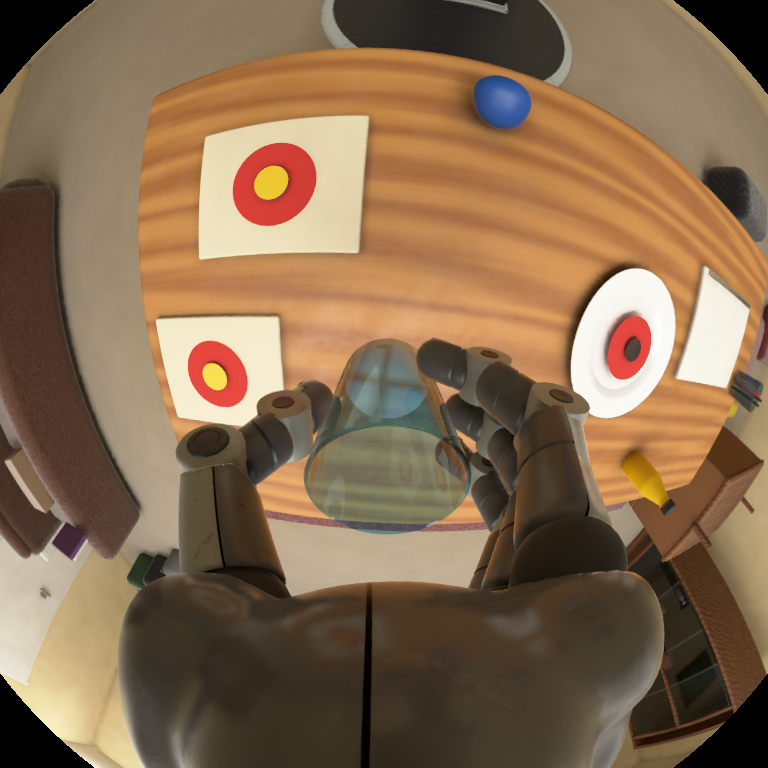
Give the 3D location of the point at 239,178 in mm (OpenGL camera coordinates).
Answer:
(-177, 252, -262)

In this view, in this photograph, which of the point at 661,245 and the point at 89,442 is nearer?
the point at 661,245

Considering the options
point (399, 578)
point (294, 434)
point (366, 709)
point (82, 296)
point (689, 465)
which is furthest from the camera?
point (399, 578)

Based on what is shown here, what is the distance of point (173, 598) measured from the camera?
28mm

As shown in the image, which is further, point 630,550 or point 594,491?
point 630,550

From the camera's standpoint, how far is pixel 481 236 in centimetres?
30.6

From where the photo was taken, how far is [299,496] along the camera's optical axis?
503 millimetres

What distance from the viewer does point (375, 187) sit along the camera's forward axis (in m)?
0.283

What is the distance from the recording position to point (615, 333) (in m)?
0.334

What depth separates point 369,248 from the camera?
0.316 meters

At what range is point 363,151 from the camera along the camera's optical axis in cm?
25.6

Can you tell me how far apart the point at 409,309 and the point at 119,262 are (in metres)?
1.153

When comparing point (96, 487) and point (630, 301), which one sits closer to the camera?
point (630, 301)

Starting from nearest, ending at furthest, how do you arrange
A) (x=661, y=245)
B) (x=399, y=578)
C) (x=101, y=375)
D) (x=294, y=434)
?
1. (x=294, y=434)
2. (x=661, y=245)
3. (x=101, y=375)
4. (x=399, y=578)

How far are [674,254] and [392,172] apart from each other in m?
0.490

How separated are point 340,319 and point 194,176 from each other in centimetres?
29.8

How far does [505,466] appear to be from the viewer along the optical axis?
0.373 feet

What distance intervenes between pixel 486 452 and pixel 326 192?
0.314 m

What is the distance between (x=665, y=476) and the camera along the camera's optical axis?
0.520 m

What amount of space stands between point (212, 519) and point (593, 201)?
487mm

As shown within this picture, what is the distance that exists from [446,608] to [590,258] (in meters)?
0.444

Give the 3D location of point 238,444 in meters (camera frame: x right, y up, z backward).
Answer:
(-0.053, -0.022, -0.095)

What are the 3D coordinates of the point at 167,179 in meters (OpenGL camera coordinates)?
(-0.307, 0.290, -0.255)
